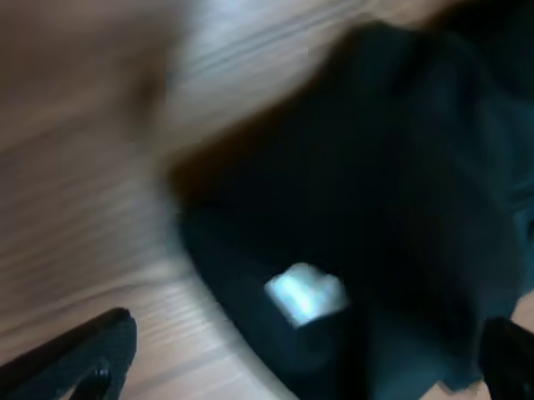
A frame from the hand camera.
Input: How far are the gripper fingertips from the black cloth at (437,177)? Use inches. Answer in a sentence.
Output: From the fingertips, the distance to the black cloth at (437,177) comes to 4 inches.
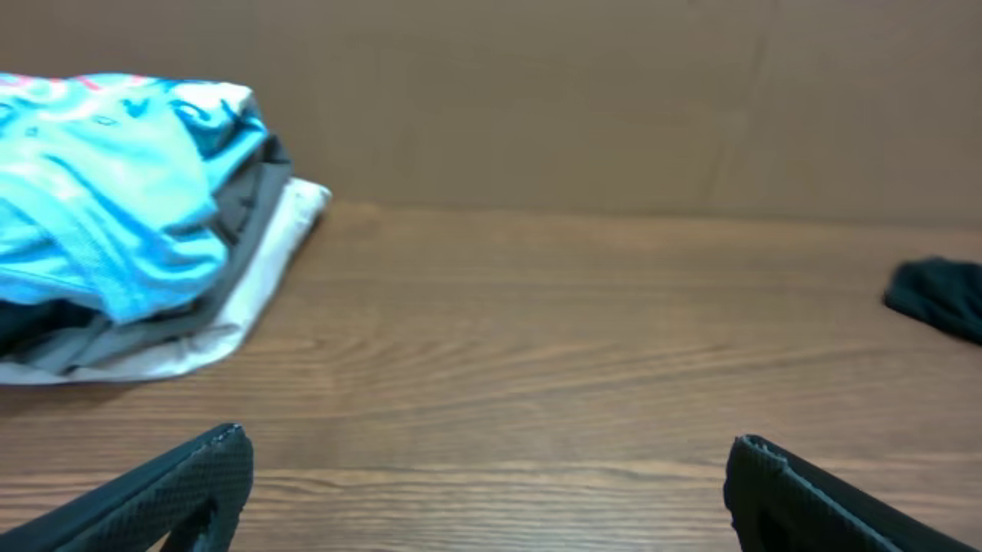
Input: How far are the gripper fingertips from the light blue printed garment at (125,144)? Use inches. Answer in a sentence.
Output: From the fingertips, the distance to the light blue printed garment at (125,144) comes to 14 inches.
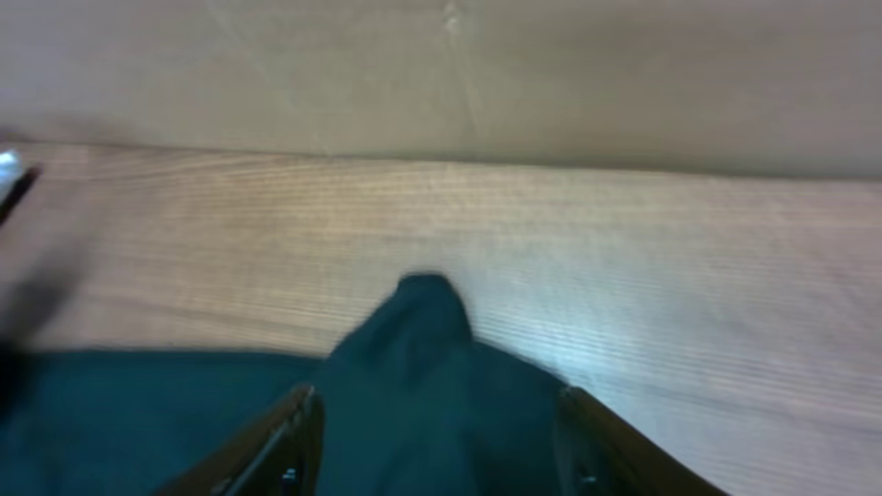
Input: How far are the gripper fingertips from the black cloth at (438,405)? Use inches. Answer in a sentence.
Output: From the fingertips, the distance to the black cloth at (438,405) comes to 9 inches.
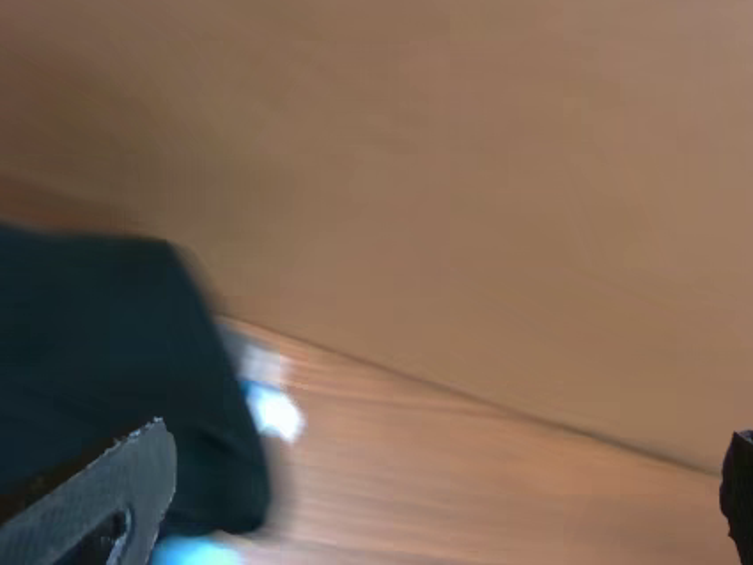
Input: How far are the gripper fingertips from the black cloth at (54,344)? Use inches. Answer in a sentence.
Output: From the fingertips, the distance to the black cloth at (54,344) comes to 9 inches.
